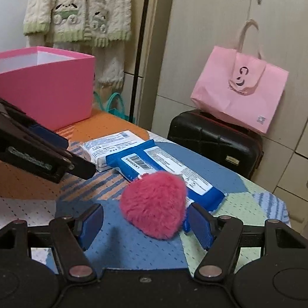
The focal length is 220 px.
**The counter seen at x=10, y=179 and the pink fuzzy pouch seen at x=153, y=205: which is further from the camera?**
The counter.

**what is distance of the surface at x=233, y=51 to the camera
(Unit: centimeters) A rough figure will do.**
75 cm.

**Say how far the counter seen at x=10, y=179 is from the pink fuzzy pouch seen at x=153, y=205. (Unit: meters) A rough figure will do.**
0.17 m.

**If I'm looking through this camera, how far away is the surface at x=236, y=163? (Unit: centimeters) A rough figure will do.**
73 cm.

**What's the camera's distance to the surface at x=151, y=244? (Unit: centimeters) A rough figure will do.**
18 cm.

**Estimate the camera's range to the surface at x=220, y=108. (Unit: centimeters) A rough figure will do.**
77 cm.

